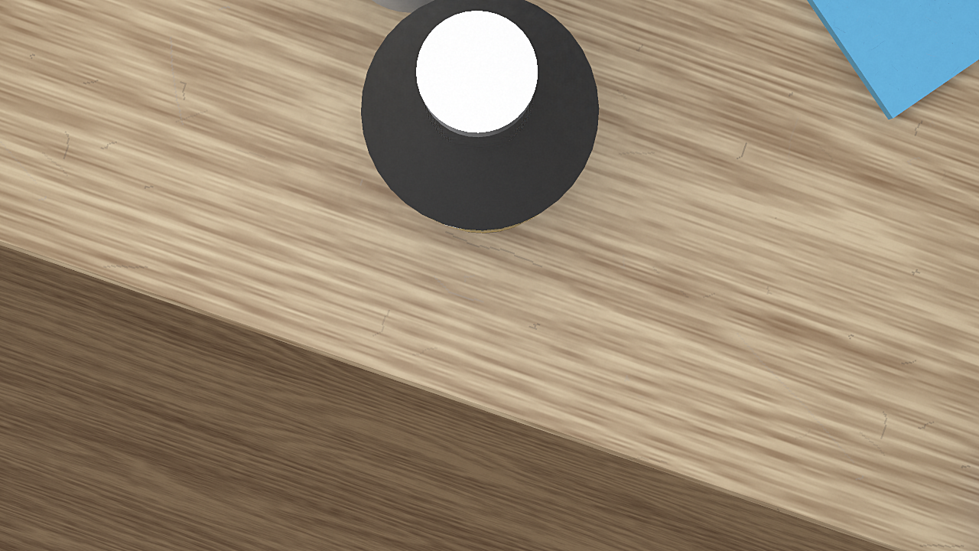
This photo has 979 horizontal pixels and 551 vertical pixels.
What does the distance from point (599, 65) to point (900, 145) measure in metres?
0.136

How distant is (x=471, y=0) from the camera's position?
49.9cm

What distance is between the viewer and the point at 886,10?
0.686m

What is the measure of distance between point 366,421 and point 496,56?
4.081 ft

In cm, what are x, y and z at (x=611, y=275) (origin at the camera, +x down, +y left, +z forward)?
(0.0, -5.3, 69.7)

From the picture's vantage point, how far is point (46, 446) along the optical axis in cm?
161.6

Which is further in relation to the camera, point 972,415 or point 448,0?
point 972,415

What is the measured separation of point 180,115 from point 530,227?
160 mm

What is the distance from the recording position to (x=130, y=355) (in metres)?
1.615

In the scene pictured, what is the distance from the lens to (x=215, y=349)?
1.614 meters

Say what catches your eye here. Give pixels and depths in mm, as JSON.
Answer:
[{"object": "bottle", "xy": [479, 112], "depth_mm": 395}]

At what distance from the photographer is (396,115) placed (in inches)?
18.91

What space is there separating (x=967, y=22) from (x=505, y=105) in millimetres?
359

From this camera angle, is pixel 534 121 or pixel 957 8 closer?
pixel 534 121

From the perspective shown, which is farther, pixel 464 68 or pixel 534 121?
pixel 534 121

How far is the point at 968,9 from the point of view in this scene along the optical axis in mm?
686

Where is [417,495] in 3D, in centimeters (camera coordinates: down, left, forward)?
(22.2, 7.2, 161.7)

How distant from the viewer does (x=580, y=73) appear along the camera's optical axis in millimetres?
498
